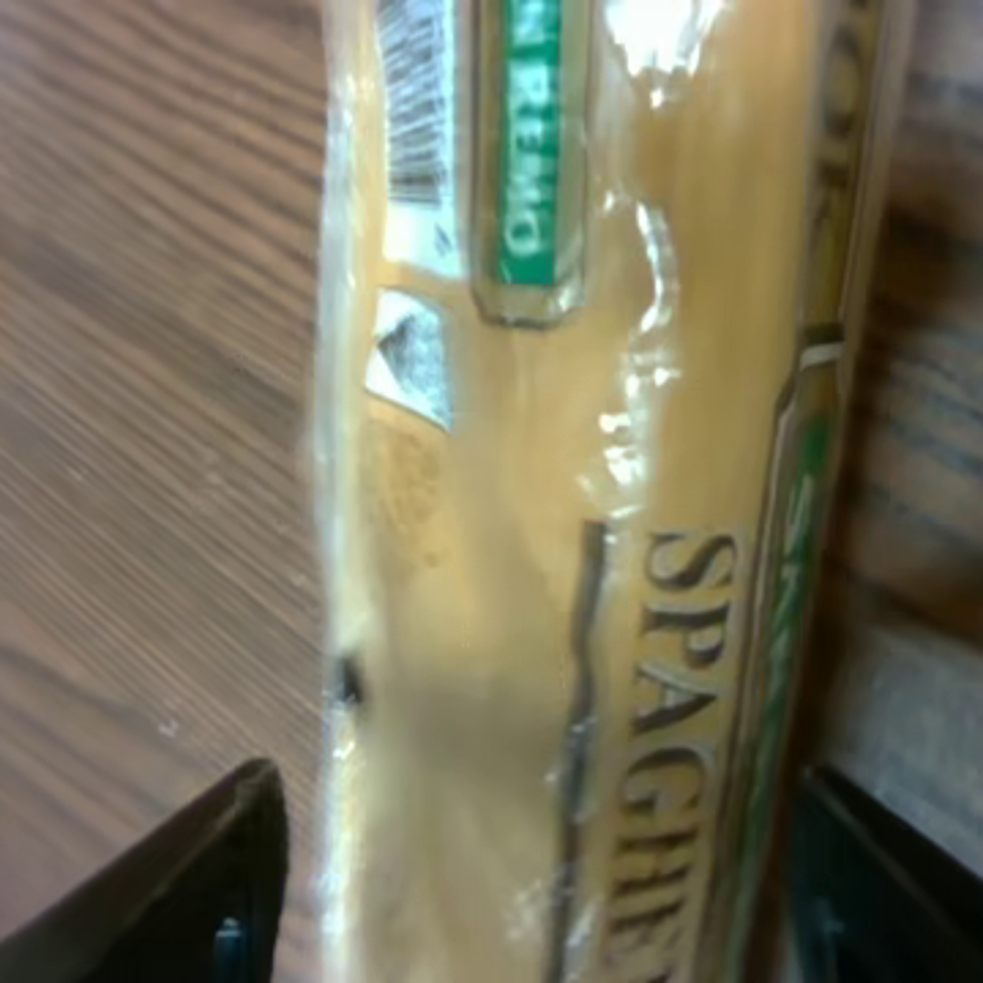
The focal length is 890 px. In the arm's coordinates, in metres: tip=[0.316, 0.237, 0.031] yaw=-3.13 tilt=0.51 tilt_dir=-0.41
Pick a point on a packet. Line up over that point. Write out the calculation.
Packet: at (604, 214)
Spot straight below the gripper: (530, 812)
Gap right in the picture ≈ 0.007 m
Gap up in the picture ≈ 0.061 m
Picture right, in the arm's axes = (cos(yaw), sin(yaw)) = (cos(-3.13), sin(-3.13)) = (-1.000, -0.012)
Picture up, in the arm's axes = (-sin(yaw), cos(yaw)) = (0.012, -1.000)
Move = gap right · picture right + gap up · picture up = 0.007 · (-1.000, -0.012) + 0.061 · (0.012, -1.000) = (-0.006, -0.061) m
Goal = tip + move = (0.316, 0.237) + (-0.006, -0.061) = (0.310, 0.176) m
Length of the move = √((-0.006)² + (-0.061)²) = 0.061 m
Lined up before moving (within 0.02 m)? 0.061 ≥ 0.02, so no
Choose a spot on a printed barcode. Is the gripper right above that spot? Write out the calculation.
Printed barcode: at (421, 107)
Spot straight below the gripper: (530, 812)
Gap right in the picture ≈ -0.012 m
Gap up in the picture ≈ 0.071 m
Picture right, in the arm's axes = (cos(yaw), sin(yaw)) = (cos(-3.13), sin(-3.13)) = (-1.000, -0.012)
Picture up, in the arm's axes = (-sin(yaw), cos(yaw)) = (0.012, -1.000)
Move = gap right · picture right + gap up · picture up = -0.012 · (-1.000, -0.012) + 0.071 · (0.012, -1.000) = (0.013, -0.071) m
Goal = tip + move = (0.316, 0.237) + (0.013, -0.071) = (0.329, 0.166) m
Length of the move = √(0.013² + (-0.071)²) = 0.072 m
Lined up (within 0.02 m)? 0.072 ≥ 0.02, so no
